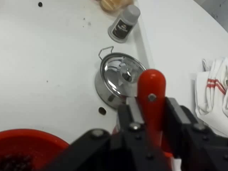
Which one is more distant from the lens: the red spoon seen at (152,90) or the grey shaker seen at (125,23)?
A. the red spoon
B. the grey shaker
B. the grey shaker
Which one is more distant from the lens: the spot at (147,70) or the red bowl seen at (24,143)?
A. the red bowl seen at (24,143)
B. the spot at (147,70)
A. the red bowl seen at (24,143)
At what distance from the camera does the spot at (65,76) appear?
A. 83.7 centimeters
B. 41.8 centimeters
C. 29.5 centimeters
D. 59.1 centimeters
B. 41.8 centimeters
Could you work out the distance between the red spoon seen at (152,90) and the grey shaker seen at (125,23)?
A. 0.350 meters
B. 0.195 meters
A. 0.350 meters
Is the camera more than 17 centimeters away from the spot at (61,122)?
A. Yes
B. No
A. Yes
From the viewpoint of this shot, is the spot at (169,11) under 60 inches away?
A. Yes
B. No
A. Yes
